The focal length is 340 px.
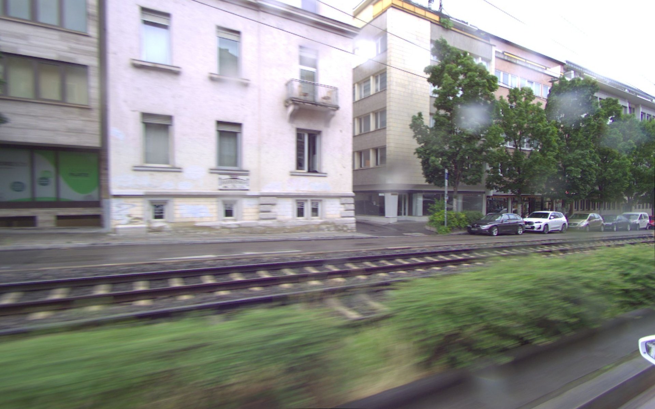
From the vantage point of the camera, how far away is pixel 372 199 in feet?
92.3

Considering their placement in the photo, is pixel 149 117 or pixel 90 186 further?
pixel 90 186

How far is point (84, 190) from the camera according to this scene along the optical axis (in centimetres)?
1670

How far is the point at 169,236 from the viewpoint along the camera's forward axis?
1361cm

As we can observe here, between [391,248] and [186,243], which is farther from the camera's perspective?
[186,243]

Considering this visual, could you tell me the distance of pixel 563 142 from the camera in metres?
32.0

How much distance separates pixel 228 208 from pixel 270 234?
5.87 metres

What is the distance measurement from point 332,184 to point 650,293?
15.2 metres

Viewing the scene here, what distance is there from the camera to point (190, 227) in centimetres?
1533

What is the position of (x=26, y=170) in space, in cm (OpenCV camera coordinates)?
(-1407, -163, 1556)

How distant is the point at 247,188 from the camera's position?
1667 centimetres

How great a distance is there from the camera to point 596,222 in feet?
95.2

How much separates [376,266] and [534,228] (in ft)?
69.6

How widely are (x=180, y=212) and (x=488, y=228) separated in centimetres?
1790

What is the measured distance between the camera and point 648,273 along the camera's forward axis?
4514 mm

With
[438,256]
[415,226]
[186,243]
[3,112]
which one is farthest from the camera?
[415,226]

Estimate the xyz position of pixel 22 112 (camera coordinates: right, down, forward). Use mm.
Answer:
(-13143, -3875, 14355)

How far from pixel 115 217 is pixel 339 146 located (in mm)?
11601

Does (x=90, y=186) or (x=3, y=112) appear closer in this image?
(x=3, y=112)

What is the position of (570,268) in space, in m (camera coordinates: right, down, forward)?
(2.55, 0.63, 3.57)

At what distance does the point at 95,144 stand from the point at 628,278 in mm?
20314

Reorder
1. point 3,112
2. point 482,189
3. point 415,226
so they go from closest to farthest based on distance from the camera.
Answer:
point 3,112 → point 415,226 → point 482,189

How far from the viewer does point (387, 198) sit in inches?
1046
